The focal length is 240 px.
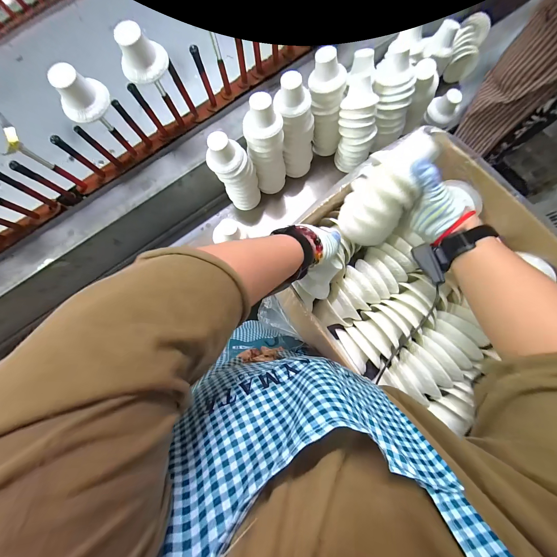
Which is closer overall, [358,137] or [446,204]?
[446,204]

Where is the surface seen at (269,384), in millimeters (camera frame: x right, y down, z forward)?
(-9, 98, 223)

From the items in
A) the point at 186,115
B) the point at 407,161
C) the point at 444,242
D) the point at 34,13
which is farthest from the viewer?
the point at 34,13

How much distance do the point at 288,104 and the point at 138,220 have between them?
534 millimetres

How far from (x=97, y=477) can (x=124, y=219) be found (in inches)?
29.18

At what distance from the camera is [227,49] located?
0.729m

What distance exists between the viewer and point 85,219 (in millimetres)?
672

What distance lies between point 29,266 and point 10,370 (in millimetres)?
737

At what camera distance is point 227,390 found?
233mm

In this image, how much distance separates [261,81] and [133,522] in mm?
917

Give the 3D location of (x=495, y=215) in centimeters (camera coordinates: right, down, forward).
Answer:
(41.5, -12.1, 46.3)

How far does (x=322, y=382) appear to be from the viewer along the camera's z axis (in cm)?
18.9

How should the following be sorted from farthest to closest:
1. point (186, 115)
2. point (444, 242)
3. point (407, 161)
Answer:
point (186, 115), point (444, 242), point (407, 161)

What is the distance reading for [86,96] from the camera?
482 mm

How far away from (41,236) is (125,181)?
11.12 inches

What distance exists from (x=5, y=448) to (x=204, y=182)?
73.6 cm

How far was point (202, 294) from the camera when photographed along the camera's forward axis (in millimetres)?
180

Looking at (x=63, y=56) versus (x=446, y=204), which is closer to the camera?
(x=446, y=204)

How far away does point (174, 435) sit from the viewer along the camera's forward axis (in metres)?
0.209

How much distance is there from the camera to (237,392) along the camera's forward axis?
22.6cm

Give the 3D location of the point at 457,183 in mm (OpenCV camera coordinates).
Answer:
(354, -188, 479)

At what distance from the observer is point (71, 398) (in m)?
0.113

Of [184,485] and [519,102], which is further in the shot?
[519,102]
